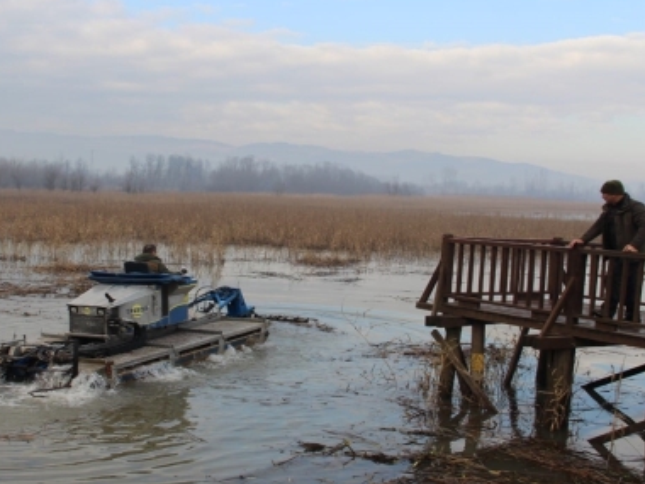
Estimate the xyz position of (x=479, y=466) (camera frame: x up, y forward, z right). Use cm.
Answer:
(-220, 855, 153)

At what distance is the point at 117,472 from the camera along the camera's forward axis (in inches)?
314

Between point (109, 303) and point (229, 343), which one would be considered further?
point (229, 343)

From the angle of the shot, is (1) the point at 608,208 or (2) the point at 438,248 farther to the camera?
(2) the point at 438,248

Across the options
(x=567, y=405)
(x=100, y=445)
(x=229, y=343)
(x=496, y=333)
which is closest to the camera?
(x=100, y=445)

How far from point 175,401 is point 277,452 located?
2.36 meters

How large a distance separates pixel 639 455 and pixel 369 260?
788 inches

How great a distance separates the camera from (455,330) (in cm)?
1141

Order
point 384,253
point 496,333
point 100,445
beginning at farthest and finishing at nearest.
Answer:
point 384,253 → point 496,333 → point 100,445

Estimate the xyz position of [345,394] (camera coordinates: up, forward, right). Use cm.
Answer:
(-209, 1174, 31)

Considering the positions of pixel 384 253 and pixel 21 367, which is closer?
pixel 21 367

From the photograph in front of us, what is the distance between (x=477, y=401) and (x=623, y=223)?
2849 millimetres

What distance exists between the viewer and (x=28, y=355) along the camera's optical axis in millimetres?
10819

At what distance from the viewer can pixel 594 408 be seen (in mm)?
11846

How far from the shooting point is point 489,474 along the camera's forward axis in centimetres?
838

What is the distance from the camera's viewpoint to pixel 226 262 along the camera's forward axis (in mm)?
27498

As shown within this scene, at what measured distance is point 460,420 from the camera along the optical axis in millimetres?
10671

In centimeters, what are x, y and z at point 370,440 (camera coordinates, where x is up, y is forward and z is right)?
(-221, 958, 53)

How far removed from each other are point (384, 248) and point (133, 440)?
23487mm

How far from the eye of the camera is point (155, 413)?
33.5 ft

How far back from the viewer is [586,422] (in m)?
11.1

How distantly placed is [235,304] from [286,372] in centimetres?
348

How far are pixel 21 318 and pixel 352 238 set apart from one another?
59.0ft
